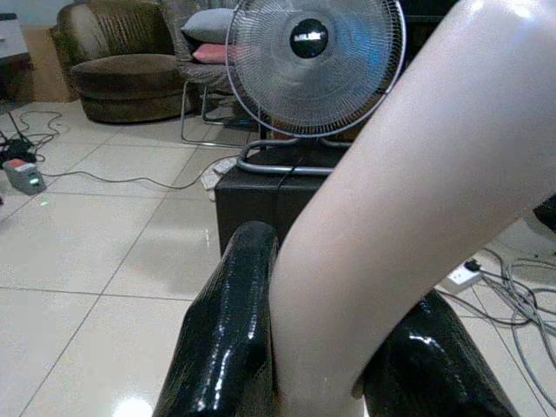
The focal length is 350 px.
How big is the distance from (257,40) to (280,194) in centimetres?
37.1

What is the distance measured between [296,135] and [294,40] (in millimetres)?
214

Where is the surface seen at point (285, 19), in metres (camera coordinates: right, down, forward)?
(0.019, -0.429, 0.816)

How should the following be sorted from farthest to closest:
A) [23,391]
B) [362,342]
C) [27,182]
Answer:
[27,182] → [23,391] → [362,342]

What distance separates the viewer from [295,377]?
2.48 inches

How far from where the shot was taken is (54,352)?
2.613 ft

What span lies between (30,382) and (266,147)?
0.804 metres

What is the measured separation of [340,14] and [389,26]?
4.51 inches

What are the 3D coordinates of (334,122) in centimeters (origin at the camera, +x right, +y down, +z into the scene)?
(14.1, -19.9, 85.9)

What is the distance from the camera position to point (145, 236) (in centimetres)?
113.9

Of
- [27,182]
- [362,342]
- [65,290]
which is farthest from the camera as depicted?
[27,182]

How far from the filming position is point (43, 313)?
0.885 m

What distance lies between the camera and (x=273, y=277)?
6.5 cm

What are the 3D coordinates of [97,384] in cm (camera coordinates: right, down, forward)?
(-37.7, 37.8, 73.7)

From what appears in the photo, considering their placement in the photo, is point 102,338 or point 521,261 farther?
point 521,261

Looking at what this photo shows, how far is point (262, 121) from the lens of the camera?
34.66 inches

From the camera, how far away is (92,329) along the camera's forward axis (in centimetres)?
84.4

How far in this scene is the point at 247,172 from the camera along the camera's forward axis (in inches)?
35.48

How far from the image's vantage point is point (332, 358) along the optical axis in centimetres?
6.1

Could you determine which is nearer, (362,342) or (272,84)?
(362,342)

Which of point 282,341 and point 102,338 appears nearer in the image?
point 282,341

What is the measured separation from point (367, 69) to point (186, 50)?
1096mm

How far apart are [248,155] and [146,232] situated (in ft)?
1.403
